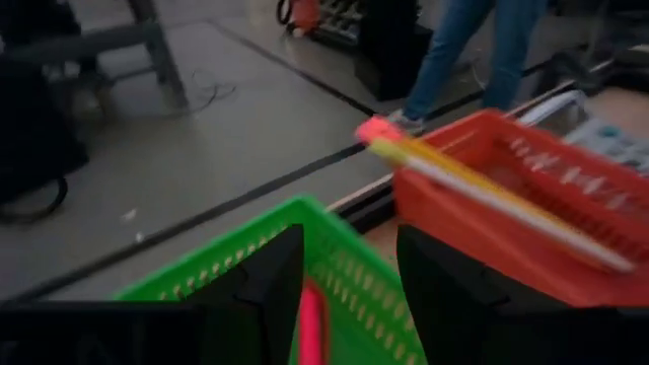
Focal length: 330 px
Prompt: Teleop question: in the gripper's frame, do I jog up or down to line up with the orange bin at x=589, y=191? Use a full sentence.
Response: To aim directly at the orange bin at x=589, y=191, the end effector must shift, in its own frame, down.

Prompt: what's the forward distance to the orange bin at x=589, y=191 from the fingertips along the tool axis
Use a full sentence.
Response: Only counting the approach direction, the orange bin at x=589, y=191 is forward of the fingertip plane by 104 millimeters.

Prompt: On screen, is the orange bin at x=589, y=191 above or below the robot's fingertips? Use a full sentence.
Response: The orange bin at x=589, y=191 appears above the robot's fingertips in the picture.

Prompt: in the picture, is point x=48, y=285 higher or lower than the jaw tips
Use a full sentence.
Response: Point x=48, y=285 is lower in the picture.

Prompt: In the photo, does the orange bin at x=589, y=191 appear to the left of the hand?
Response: No

